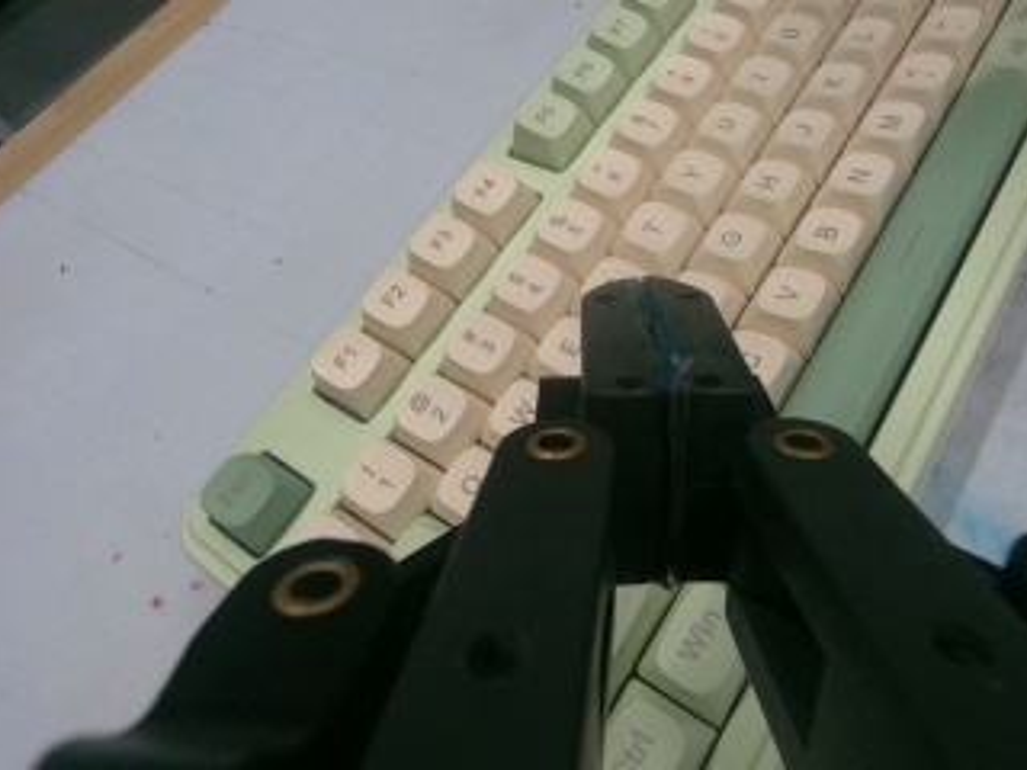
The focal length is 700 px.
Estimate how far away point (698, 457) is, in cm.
8.2
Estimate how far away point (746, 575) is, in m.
0.08
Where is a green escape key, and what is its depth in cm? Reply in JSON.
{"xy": [255, 492], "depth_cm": 15.3}
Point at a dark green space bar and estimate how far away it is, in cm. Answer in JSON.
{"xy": [903, 274], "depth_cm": 15.1}
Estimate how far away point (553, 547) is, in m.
0.06
